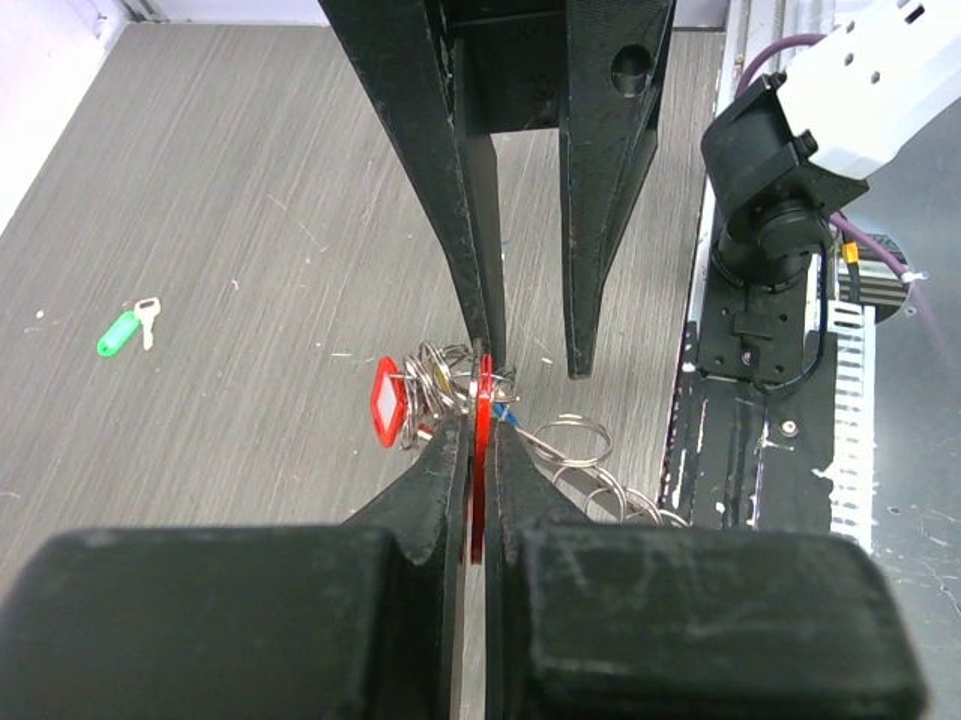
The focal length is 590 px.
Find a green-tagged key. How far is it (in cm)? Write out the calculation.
Position in the image: (122, 330)
Edge pixels: (100, 354), (135, 315)
Size in pixels = sqrt((135 - 100)^2 + (354 - 315)^2) = 52 px
True size: about 4.7 cm
Distance = focal length * true size / size in pixels = 590 * 4.7 / 52 = 53.3 cm
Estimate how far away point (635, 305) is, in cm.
46.1
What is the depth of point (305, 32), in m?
0.660
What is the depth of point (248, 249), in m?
0.554
